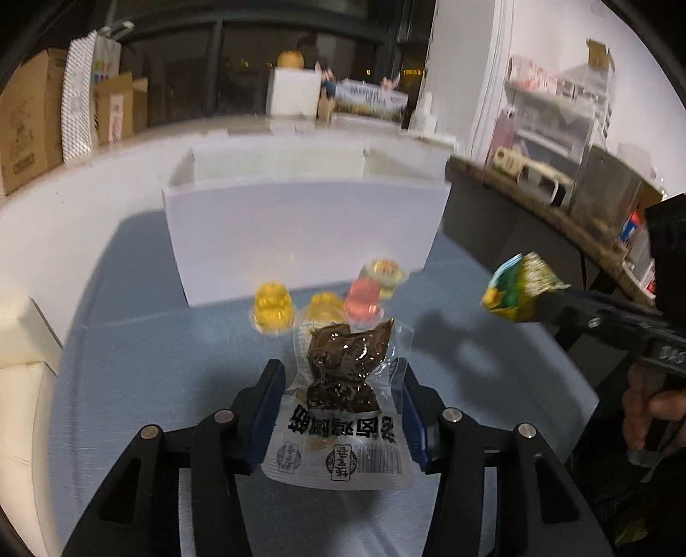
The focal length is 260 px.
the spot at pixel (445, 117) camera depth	69 cm
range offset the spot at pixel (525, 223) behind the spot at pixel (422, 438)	92 cm
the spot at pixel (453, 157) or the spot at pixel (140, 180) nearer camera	the spot at pixel (140, 180)
